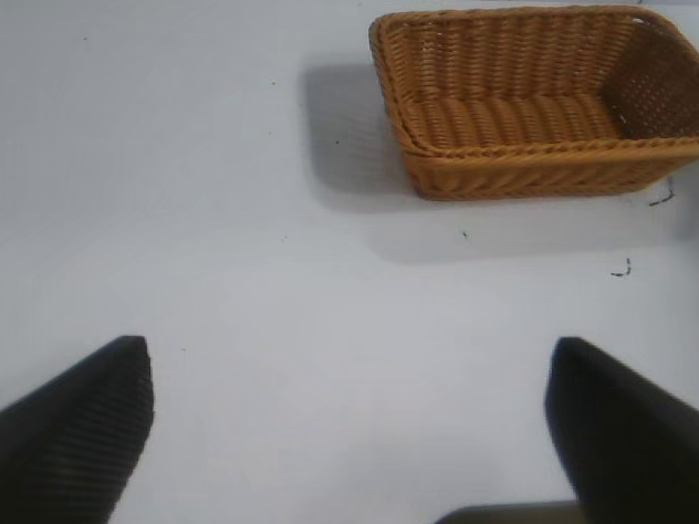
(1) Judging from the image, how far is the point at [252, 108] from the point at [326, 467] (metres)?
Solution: Estimated: 0.313 metres.
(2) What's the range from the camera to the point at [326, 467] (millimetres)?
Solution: Roughly 329 millimetres from the viewpoint.
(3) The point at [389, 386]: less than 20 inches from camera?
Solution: yes
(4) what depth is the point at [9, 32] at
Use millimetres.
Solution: It's about 538 millimetres away.
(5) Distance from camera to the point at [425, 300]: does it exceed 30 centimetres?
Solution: yes
